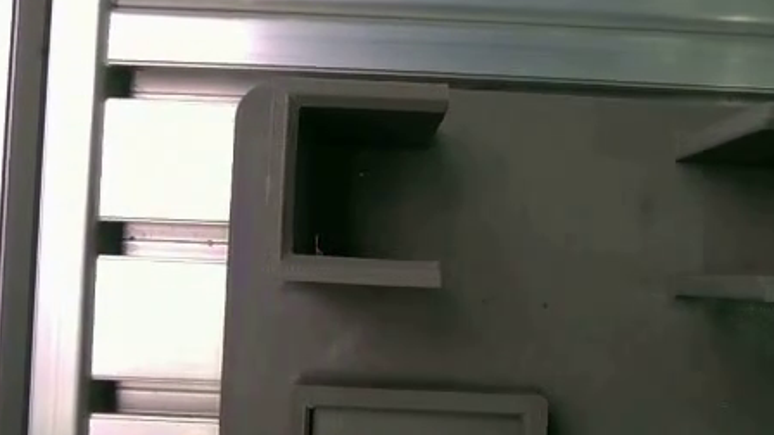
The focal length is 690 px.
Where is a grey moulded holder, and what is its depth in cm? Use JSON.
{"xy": [330, 125], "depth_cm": 14.5}
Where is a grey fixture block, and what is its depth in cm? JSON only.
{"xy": [339, 415], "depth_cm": 15.6}
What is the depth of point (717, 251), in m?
0.166
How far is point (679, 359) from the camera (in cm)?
16.5
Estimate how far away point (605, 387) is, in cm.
16.5
